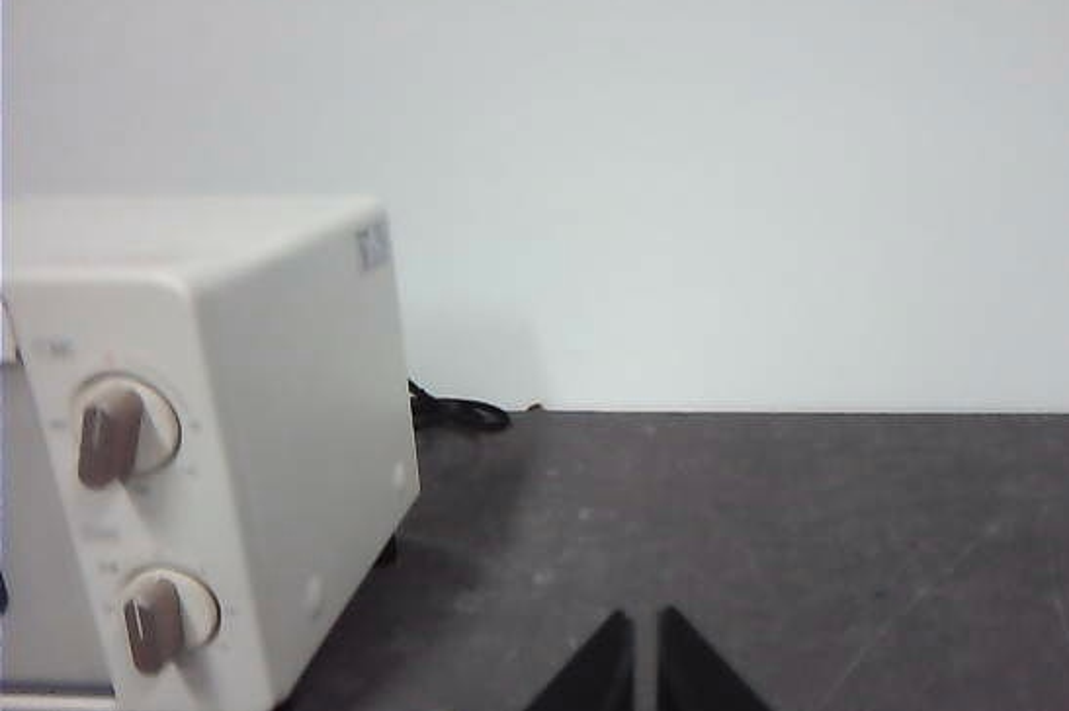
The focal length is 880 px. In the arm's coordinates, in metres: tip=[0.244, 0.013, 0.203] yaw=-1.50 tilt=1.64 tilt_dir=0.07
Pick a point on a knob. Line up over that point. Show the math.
Knob: at (122, 428)
Spot straight below the gripper: below the image
Gap right in the image ≈ -0.172 m
Gap up in the image ≈ 0.168 m
Image right, in the arm's axes = (cos(yaw), sin(yaw)) = (cos(-1.50), sin(-1.50)) = (0.071, -0.997)
Image up, in the arm's axes = (-sin(yaw), cos(yaw)) = (0.997, 0.071)
Move = gap right × image right + gap up × image up = -0.172 × (0.071, -0.997) + 0.168 × (0.997, 0.071) = (0.155, 0.183) m
New position = tip + move = (0.244, 0.013) + (0.155, 0.183) = (0.399, 0.196) m
Length of the move = √(0.155² + 0.183²) = 0.240 m
Lined up to begin with (within 0.02 m)? 0.240 ≥ 0.02, so no
